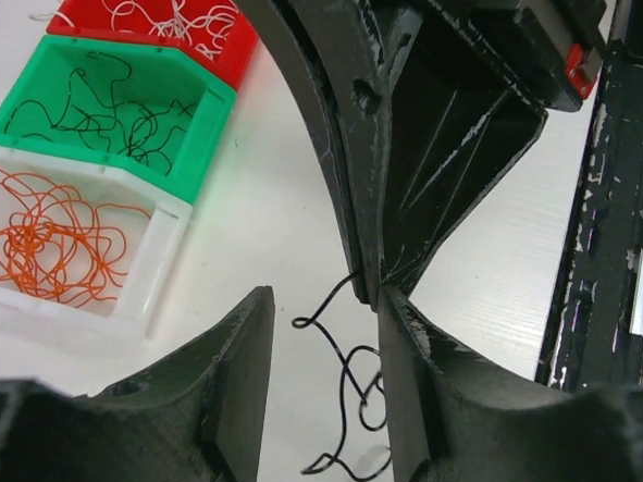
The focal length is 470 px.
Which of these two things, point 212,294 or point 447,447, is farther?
point 212,294

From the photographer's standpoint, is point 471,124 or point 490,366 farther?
point 471,124

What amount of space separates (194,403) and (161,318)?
35.7 centimetres

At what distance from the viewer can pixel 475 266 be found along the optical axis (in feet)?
1.242

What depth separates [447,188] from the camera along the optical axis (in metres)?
0.146

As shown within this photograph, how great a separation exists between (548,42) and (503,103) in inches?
0.87

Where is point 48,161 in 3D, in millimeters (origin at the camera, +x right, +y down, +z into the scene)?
(-220, -64, 380)

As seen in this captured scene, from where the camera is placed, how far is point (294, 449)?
34.7cm

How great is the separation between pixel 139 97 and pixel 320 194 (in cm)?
21.5

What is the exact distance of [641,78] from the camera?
41.8 centimetres

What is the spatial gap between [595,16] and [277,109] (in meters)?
0.375

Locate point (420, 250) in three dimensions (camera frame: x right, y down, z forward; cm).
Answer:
(3.2, 0.3, 15.0)

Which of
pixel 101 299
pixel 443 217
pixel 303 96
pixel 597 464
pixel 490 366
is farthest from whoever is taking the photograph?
pixel 101 299

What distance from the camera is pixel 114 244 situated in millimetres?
428

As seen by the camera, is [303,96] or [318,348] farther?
[318,348]

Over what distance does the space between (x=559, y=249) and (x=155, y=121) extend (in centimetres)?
39.3

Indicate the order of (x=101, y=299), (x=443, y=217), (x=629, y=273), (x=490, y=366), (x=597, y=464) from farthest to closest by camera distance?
(x=101, y=299), (x=629, y=273), (x=443, y=217), (x=490, y=366), (x=597, y=464)

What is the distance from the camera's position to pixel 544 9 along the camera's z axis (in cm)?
10.4

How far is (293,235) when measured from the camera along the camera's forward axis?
0.411m

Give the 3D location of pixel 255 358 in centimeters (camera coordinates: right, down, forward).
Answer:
(-1.5, 2.7, 10.9)

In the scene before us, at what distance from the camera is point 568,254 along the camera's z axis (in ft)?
1.222

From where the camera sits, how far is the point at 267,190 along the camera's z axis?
0.432m

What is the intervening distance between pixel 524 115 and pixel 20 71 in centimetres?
59.0
